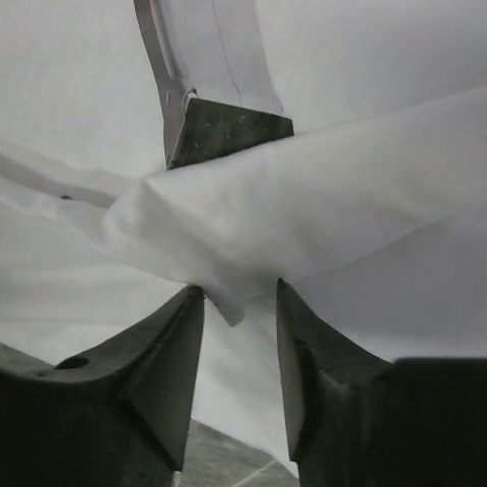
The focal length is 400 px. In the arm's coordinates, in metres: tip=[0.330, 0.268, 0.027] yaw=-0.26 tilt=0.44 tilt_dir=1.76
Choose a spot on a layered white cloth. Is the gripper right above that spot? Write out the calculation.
Layered white cloth: at (412, 207)
Spot straight below the gripper: (238, 290)
Error right in the picture: about 0.058 m
Error up in the picture: about 0.035 m
Picture right, in the arm's axes = (cos(yaw), sin(yaw)) = (cos(-0.26), sin(-0.26)) = (0.966, -0.257)
Picture up, in the arm's axes = (-sin(yaw), cos(yaw)) = (0.257, 0.966)
Move = error right * picture right + error up * picture up = 0.058 * (0.966, -0.257) + 0.035 * (0.257, 0.966) = (0.065, 0.019) m
New position = tip + move = (0.330, 0.268) + (0.065, 0.019) = (0.395, 0.287) m
Distance to move = sqrt(0.065^2 + 0.019^2) = 0.068 m
Lined up (within 0.02 m)? 0.068 >= 0.02, so no
